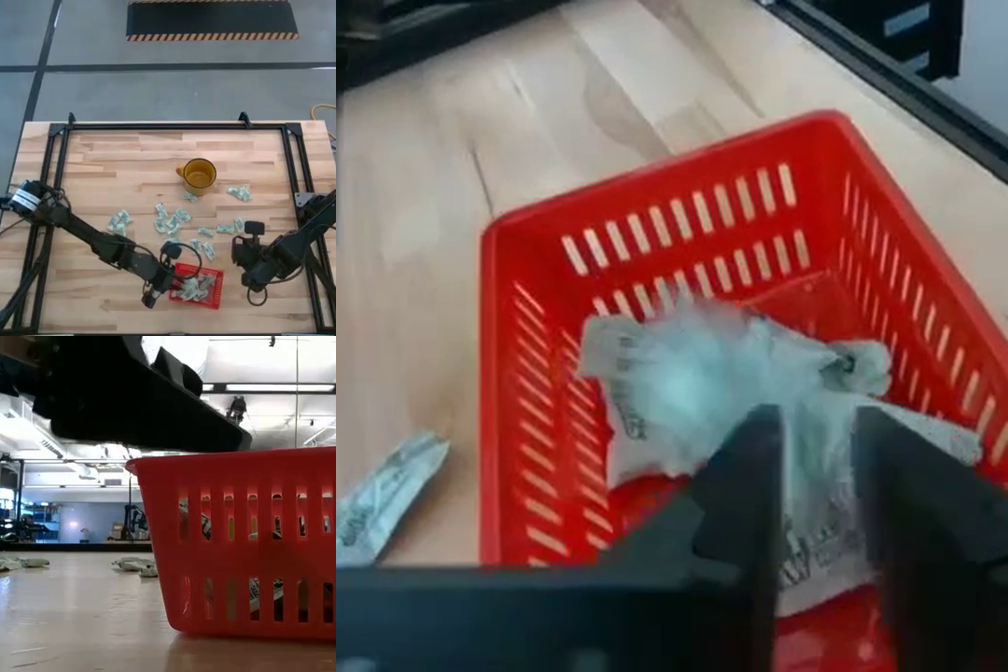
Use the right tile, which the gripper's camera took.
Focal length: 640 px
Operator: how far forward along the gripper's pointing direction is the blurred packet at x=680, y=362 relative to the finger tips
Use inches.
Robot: 2.9 in
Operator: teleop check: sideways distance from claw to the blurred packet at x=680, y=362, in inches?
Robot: left: 1.3 in
